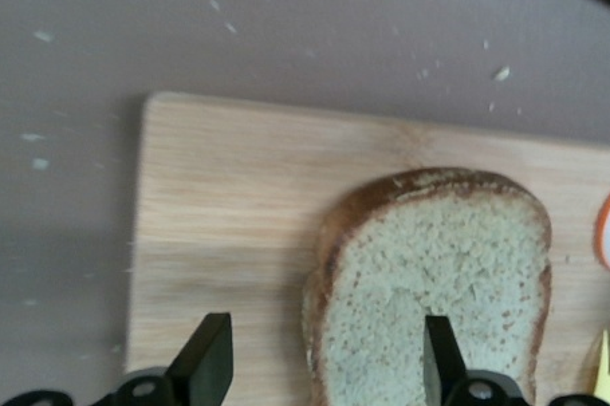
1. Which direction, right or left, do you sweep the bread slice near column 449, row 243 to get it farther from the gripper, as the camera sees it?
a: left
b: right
b
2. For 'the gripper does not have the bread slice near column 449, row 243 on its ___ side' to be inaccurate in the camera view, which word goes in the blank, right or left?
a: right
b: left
a
